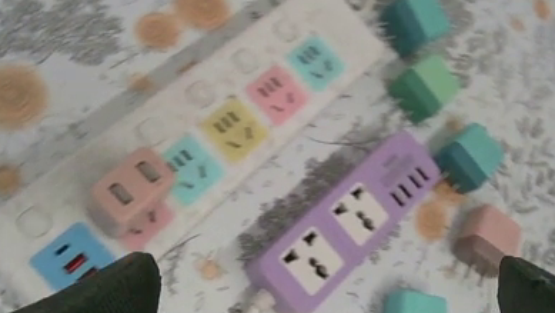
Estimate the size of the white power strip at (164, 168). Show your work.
True size ~ 29.8 cm
Edge pixels: (8, 283), (364, 23)
Apparent size = sqrt((364 - 8)**2 + (283 - 23)**2) = 441 px
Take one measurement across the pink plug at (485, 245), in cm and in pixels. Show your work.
True size ~ 4.8 cm
Edge pixels: (473, 266), (504, 215)
Apparent size = sqrt((504 - 473)**2 + (266 - 215)**2) = 60 px
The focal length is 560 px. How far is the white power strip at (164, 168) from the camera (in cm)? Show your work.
Depth = focal length * true size / apparent size = 560 * 29.8 / 441 = 37.8 cm
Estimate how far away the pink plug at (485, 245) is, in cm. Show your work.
Depth = focal length * true size / apparent size = 560 * 4.8 / 60 = 44.8 cm
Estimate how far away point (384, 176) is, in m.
0.403
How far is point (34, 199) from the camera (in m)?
0.306
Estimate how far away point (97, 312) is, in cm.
11.0
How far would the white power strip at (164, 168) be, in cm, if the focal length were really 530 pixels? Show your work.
Depth = focal length * true size / apparent size = 530 * 29.8 / 441 = 35.8 cm
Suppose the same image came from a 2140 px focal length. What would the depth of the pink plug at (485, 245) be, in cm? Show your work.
Depth = focal length * true size / apparent size = 2140 * 4.8 / 60 = 171.2 cm
